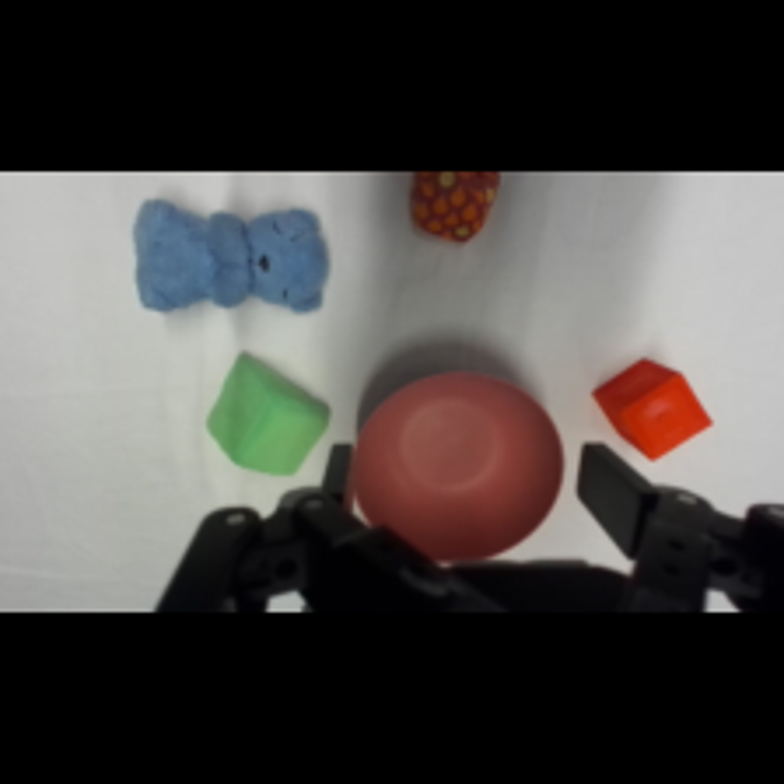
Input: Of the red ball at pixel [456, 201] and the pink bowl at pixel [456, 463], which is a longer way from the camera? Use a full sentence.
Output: Given the red ball at pixel [456, 201] and the pink bowl at pixel [456, 463], the farther one from the lens is the pink bowl.
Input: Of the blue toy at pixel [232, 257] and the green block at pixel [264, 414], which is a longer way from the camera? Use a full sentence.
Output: Given the blue toy at pixel [232, 257] and the green block at pixel [264, 414], the farther one from the lens is the green block.
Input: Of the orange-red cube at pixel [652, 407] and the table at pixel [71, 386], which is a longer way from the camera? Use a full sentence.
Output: Given the orange-red cube at pixel [652, 407] and the table at pixel [71, 386], the farther one from the lens is the table.
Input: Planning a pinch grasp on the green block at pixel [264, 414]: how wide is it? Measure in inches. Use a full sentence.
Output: Measured across, the green block at pixel [264, 414] comes to 4 inches.
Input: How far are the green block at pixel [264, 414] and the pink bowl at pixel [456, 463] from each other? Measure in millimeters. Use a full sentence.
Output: The Euclidean distance from the green block at pixel [264, 414] to the pink bowl at pixel [456, 463] measures 184 millimeters.
